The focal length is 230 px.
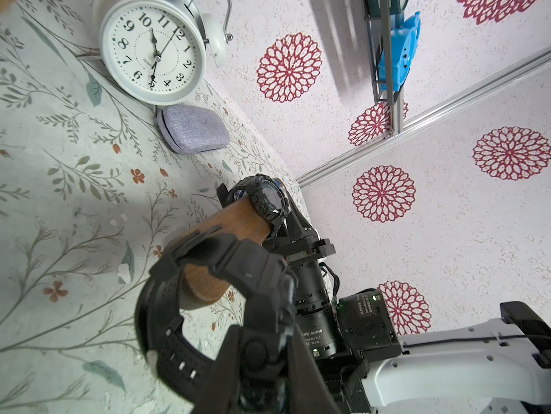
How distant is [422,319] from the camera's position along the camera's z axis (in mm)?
720

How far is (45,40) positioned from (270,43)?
1.357 feet

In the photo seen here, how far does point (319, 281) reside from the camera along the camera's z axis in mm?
290

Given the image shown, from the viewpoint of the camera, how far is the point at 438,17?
1.837 ft

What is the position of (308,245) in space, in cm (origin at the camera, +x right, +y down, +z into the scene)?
(4.0, 4.4, 29.2)

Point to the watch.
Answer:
[176, 349]

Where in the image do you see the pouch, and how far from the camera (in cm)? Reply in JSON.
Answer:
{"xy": [194, 129], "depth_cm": 29.9}

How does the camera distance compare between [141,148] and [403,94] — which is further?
[403,94]

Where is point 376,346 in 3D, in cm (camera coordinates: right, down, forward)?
(10.9, 14.3, 25.8)

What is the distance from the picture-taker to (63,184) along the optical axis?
0.546 feet

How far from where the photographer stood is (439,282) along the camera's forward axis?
0.73 metres

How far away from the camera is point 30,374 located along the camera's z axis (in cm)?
11.9

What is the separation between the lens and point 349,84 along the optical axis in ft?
2.12

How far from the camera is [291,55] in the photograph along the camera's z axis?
1.766 ft

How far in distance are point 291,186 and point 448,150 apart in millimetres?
560

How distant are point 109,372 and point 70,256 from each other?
0.08 metres

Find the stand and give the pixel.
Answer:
(236, 222)

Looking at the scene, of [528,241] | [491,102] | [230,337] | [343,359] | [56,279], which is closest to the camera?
[230,337]

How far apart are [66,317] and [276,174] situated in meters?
0.58

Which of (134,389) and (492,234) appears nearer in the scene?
(134,389)

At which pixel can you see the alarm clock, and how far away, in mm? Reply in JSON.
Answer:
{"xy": [152, 50], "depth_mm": 229}
